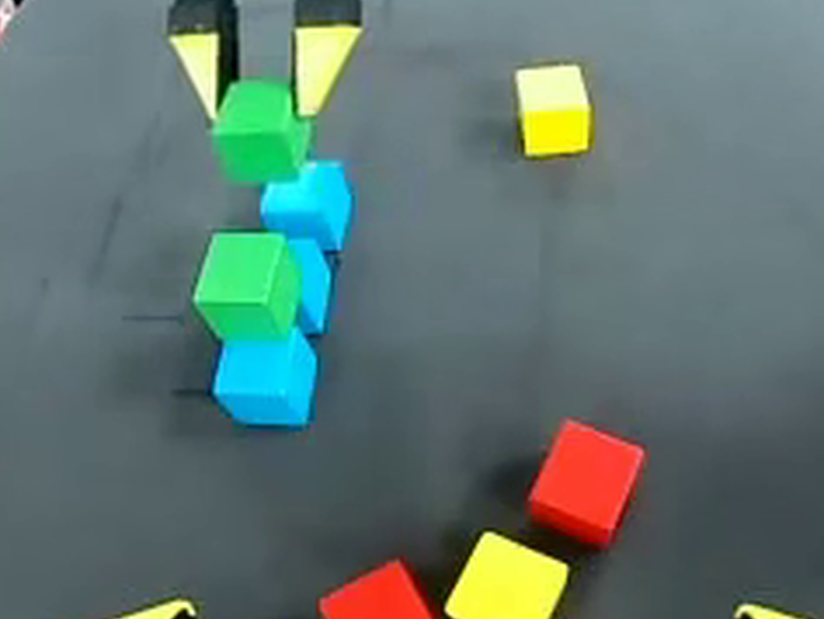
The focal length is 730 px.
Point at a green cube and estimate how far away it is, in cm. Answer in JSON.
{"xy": [255, 283], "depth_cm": 25.0}
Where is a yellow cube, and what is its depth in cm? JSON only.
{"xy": [509, 585], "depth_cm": 22.2}
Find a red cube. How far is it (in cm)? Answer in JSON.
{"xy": [585, 481], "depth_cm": 23.6}
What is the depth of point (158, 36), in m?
0.432
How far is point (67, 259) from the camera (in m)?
0.347
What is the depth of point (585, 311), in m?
0.300
